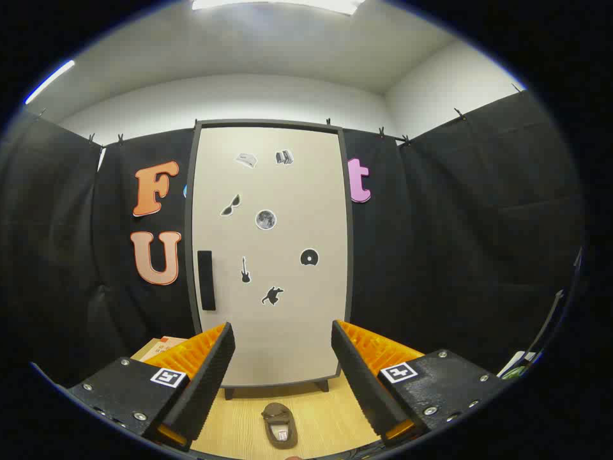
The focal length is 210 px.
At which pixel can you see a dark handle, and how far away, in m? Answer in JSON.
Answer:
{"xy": [206, 280], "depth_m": 0.371}

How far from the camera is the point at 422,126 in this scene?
1039mm

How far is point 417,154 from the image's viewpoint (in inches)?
41.11

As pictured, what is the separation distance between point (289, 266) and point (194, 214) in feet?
0.794

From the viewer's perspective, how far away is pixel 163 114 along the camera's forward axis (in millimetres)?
916

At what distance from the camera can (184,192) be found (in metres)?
0.868

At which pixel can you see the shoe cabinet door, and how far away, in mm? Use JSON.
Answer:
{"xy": [273, 255], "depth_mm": 434}

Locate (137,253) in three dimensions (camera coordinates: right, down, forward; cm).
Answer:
(-85.3, 13.3, 80.6)

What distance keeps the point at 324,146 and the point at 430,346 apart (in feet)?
4.100

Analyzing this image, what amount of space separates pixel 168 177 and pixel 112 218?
0.432 metres

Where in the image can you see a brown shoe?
(280, 425)

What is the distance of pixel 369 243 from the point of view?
1.116 meters

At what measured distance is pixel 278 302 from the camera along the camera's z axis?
43.2 centimetres

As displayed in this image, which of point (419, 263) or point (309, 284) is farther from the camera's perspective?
point (419, 263)

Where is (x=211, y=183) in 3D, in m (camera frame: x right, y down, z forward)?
(-0.201, -0.117, 0.406)

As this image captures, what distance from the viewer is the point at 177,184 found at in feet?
2.834

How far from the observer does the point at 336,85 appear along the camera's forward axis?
1.254 metres

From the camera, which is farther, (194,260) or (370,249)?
(370,249)

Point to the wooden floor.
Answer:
(324, 415)

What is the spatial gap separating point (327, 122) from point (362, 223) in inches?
28.99

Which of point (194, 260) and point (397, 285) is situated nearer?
point (194, 260)
